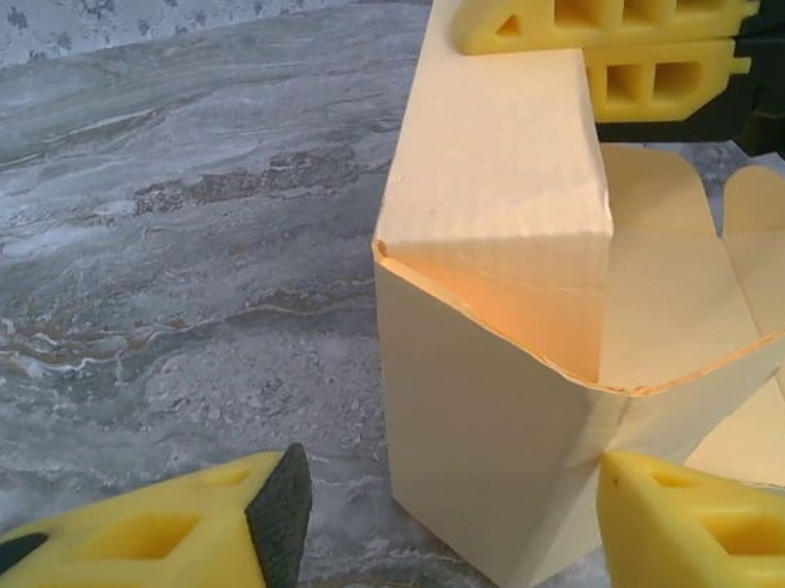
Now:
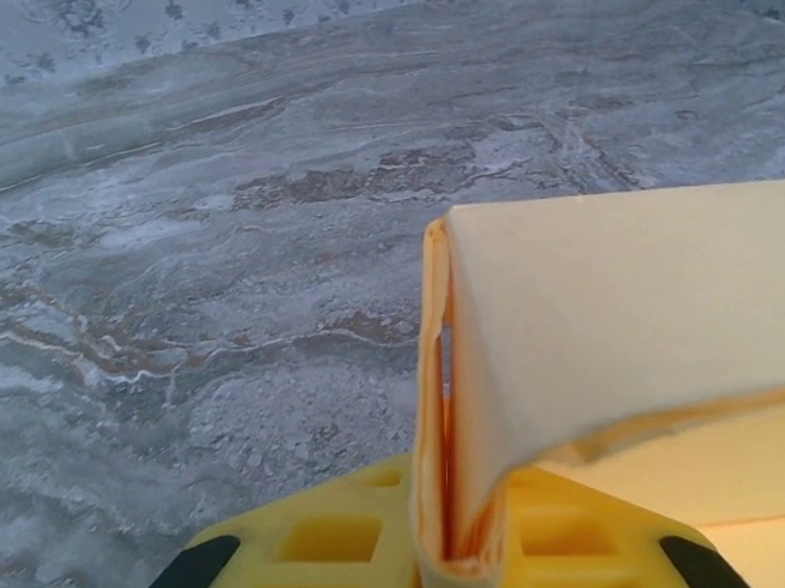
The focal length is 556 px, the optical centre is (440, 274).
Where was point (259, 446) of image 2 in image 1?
[215, 403]
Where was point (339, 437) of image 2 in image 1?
[284, 387]
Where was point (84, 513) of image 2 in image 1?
[64, 478]
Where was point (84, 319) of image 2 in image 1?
[8, 322]
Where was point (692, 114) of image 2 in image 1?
hidden
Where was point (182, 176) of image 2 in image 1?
[75, 186]
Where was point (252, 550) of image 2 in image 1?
on the gripper
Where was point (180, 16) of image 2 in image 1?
[24, 24]
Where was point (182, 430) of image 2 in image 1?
[140, 401]
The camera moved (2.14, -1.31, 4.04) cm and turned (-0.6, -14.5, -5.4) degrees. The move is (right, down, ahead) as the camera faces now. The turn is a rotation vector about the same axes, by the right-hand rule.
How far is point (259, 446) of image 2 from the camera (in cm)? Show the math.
In image 1: (215, 403)
Lens distortion: small
Without the rotation = (215, 403) rotated by (0.6, 14.5, 5.4) degrees = (357, 375)
Shift in x = 357 − 259 = 98 px
Pixels from centre = 357 − 440 = -83 px
Depth = (focal length × move right − pixels from centre × move ahead) ÷ shift = (556 × 2.14 − (-83) × 4.04) ÷ 98 = (1189.84 − (-335.32)) ÷ 98 = 1525.16 ÷ 98 = 15.6 cm
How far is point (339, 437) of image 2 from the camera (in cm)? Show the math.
In image 1: (284, 387)
Lens distortion: small
Without the rotation = (284, 387) rotated by (0.6, 14.5, 5.4) degrees = (419, 369)
Shift in x = 419 − 339 = 80 px
Pixels from centre = 419 − 440 = -21 px
Depth = (focal length × move right − pixels from centre × move ahead) ÷ shift = (556 × 2.14 − (-21) × 4.04) ÷ 80 = (1189.84 − (-84.84)) ÷ 80 = 1274.68 ÷ 80 = 15.9 cm
